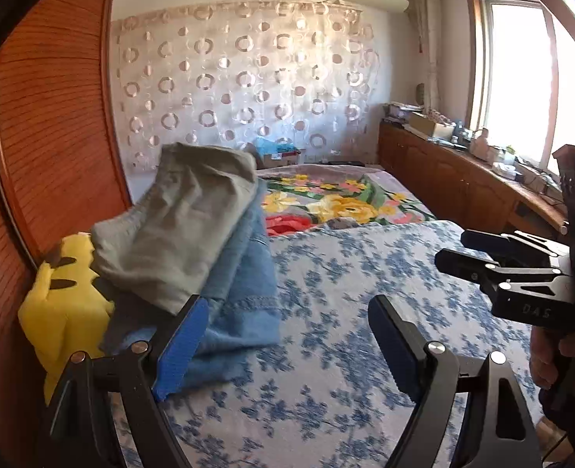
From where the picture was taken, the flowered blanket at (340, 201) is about 106.1cm away.
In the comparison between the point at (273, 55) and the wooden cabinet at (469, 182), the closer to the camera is the wooden cabinet at (469, 182).
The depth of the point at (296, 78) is 163.5cm.
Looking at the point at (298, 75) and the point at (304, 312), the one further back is the point at (298, 75).
